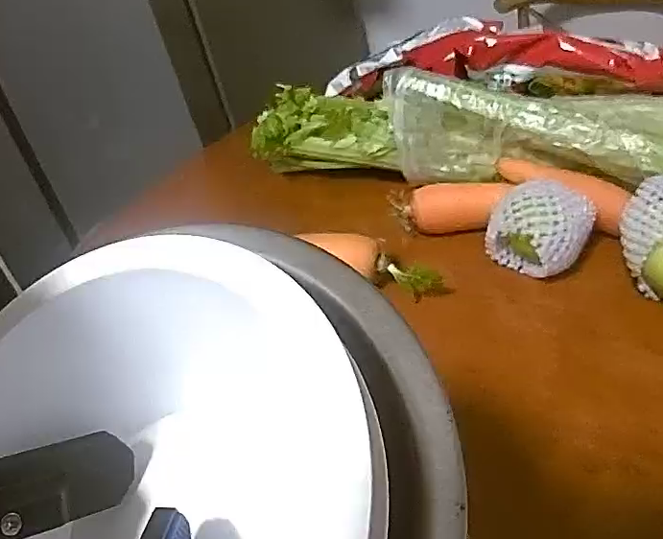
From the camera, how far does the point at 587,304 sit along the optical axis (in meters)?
0.314

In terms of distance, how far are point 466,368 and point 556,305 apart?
7.0 centimetres

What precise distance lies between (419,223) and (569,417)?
16.2 cm

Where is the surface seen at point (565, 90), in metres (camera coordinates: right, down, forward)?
(0.171, -0.137, 0.402)

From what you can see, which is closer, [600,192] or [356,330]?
[356,330]

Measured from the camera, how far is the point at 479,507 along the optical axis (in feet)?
0.764

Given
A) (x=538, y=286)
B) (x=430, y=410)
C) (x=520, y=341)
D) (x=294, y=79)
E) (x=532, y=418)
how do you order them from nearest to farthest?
(x=430, y=410) < (x=532, y=418) < (x=520, y=341) < (x=538, y=286) < (x=294, y=79)

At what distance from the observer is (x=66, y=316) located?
12.4 centimetres

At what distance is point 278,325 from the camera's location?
10.0cm

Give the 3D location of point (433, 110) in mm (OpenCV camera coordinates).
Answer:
(67, -107, 381)

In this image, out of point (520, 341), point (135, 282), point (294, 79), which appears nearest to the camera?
point (135, 282)

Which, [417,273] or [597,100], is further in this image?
[597,100]

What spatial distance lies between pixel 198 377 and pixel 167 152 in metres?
0.887

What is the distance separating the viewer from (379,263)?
344 mm

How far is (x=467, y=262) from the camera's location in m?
0.361

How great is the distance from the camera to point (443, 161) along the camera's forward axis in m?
0.399

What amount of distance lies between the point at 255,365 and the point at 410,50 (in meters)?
0.415

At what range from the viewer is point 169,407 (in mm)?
136

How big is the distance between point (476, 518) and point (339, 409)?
0.177 m

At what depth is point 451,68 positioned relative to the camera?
0.405 m

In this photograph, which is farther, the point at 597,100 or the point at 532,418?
the point at 597,100

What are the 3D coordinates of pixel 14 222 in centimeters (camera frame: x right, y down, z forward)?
(-79.1, -14.6, 134.4)
